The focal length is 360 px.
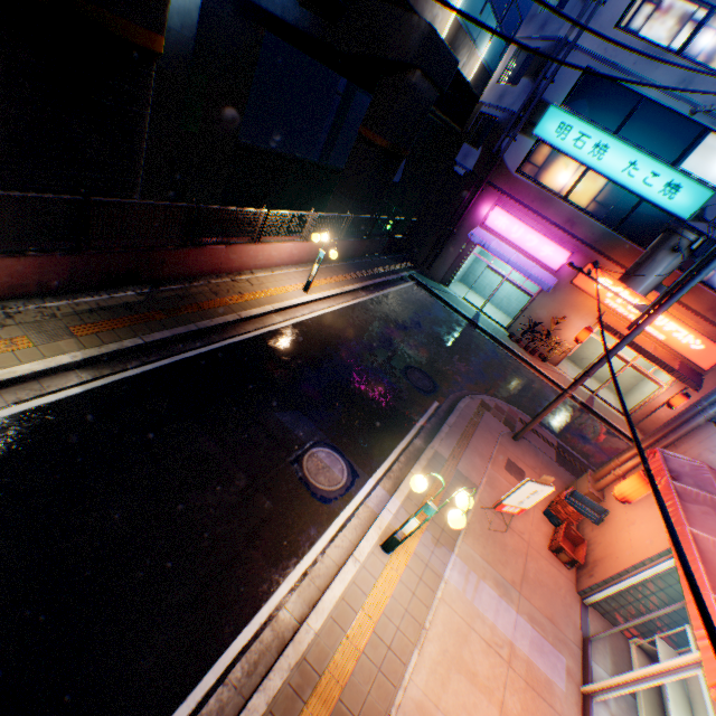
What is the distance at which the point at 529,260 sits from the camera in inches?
757

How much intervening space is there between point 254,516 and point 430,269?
18260 millimetres

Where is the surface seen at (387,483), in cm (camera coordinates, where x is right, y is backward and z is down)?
(70, -841, 296)

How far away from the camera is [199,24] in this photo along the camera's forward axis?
18219 mm

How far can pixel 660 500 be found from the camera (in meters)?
2.18

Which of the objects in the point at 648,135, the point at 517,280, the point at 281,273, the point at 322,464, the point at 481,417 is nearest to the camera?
the point at 322,464

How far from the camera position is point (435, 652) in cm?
593

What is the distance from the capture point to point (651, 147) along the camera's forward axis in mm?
15719

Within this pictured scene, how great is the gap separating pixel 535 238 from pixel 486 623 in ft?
57.4

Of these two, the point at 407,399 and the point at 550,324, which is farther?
the point at 550,324

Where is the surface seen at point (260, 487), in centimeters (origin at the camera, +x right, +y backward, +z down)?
(-189, -690, 249)

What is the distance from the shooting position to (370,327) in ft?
45.6

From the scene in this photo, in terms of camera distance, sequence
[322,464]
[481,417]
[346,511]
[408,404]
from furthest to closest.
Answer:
[481,417]
[408,404]
[322,464]
[346,511]

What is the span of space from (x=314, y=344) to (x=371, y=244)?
31.7ft

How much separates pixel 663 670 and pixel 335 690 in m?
5.26

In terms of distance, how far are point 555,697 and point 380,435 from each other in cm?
583

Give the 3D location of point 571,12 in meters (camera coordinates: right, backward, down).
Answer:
(9.11, -15.30, -14.75)

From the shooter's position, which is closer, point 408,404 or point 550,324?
point 408,404

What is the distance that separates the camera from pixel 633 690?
23.3ft

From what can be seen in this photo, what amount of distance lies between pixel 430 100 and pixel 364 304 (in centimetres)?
1066

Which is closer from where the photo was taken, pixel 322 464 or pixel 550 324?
pixel 322 464

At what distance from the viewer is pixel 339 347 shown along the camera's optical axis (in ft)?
38.8

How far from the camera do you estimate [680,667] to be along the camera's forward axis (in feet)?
18.2
